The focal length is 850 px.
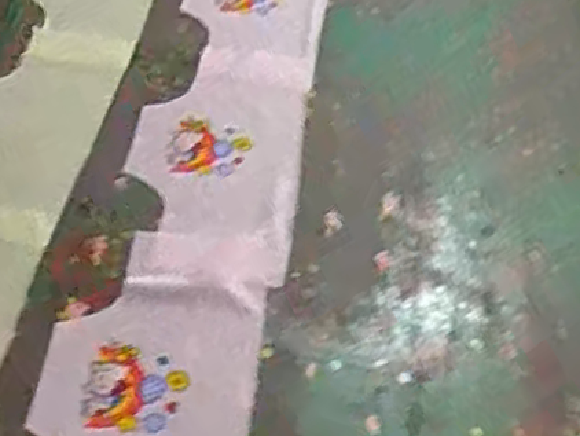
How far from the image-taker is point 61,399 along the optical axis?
0.63m

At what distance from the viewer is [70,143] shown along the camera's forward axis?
3.183ft

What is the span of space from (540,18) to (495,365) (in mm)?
512

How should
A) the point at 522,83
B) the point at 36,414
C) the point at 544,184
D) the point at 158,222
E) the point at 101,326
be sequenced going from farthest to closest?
the point at 522,83 > the point at 544,184 > the point at 158,222 > the point at 101,326 > the point at 36,414

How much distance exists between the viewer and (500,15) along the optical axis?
3.442 feet

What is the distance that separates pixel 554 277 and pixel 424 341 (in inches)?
5.94

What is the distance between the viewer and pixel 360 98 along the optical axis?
3.056 ft

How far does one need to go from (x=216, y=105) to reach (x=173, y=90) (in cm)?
5.4

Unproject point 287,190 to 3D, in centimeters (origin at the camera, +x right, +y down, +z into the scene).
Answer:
(-0.3, -2.6, 82.0)

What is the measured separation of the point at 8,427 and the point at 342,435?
25.3cm

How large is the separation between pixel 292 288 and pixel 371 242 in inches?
3.65

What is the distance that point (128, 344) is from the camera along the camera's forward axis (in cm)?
67.6

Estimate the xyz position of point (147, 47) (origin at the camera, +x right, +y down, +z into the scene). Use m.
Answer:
(-0.161, -0.192, 0.961)

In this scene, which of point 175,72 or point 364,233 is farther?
point 175,72

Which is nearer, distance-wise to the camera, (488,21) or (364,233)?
(364,233)

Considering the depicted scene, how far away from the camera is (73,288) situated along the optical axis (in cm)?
70.3

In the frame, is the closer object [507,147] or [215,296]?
[215,296]

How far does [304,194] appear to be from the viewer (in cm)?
81.8

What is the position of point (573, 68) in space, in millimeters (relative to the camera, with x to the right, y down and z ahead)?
(316, -166, 993)

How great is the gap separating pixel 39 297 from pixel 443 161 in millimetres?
422

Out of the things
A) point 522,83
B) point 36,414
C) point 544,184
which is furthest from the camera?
point 522,83

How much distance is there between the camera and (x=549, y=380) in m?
0.70

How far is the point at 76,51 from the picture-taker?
938 mm
